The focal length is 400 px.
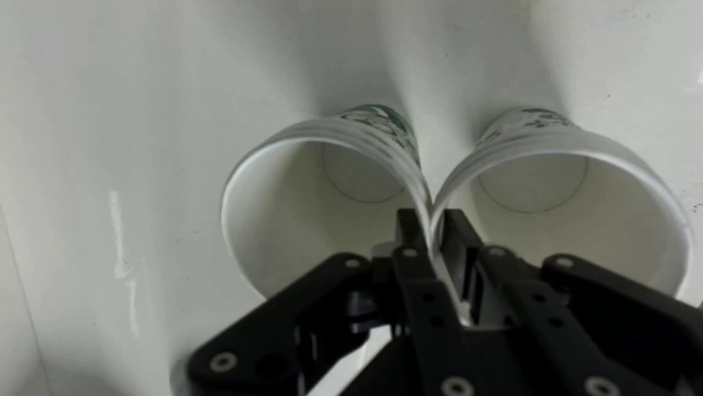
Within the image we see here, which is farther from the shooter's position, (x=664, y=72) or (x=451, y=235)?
(x=664, y=72)

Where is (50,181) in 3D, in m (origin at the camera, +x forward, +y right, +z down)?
(0.362, -0.273, -0.016)

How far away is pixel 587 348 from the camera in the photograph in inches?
3.09

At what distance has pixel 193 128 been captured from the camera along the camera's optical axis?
312mm

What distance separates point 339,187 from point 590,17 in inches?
7.46

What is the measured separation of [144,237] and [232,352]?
0.322 metres

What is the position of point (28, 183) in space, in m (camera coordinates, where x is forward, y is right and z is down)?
(0.369, -0.298, -0.014)

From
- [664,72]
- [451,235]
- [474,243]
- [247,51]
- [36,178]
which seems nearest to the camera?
[474,243]

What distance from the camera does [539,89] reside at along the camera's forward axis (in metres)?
0.254

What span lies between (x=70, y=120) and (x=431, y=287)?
0.355m

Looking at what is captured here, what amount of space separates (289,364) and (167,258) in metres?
0.323

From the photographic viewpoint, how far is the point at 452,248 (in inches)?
6.23

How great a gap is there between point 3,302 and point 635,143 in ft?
1.888

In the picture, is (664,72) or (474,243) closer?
(474,243)

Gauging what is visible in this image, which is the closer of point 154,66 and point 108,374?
point 154,66

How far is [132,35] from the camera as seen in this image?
29.5 cm

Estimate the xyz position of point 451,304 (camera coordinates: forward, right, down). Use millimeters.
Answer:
(96, 23, 25)

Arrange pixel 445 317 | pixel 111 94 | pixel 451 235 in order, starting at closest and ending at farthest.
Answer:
pixel 445 317
pixel 451 235
pixel 111 94

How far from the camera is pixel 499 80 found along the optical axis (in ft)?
0.842

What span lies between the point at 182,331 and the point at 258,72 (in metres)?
0.269

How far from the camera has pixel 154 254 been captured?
36.9 cm

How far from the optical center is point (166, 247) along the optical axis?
363mm

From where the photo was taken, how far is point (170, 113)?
312 millimetres
